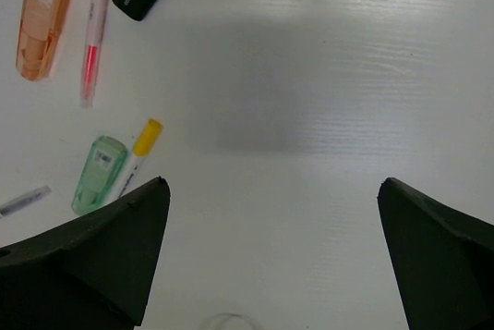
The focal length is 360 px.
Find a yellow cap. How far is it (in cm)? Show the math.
Location: (153, 129)
Edge pixels: (137, 156), (157, 121)
Span in the image = sqrt((157 - 137)**2 + (156 - 121)**2) = 40 px
Physical span ~ 3.4 cm
Distance from the camera = focal length * physical span / span in the image = 360 * 3.4 / 40 = 30.6 cm
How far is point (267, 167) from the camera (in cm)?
29.8
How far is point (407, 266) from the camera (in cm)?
11.7
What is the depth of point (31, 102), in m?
0.291
